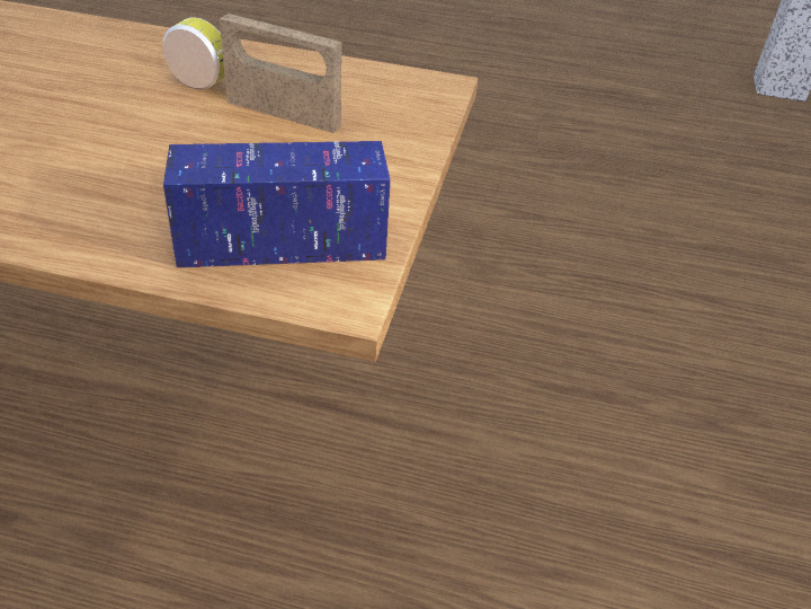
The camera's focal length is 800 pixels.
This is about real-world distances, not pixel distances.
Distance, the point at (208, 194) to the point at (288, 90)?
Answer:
11.8 inches
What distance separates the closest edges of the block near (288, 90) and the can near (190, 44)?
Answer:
0.6 inches
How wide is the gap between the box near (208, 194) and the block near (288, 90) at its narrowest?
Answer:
7.3 inches
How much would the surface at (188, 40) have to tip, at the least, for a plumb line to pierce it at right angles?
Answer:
90°
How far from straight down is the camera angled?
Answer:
49°
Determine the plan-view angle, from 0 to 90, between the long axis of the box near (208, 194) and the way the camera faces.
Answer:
79°
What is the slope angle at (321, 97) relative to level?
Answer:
90°
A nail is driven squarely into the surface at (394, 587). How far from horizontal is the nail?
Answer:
90°
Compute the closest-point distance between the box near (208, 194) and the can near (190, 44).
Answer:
11.1 inches
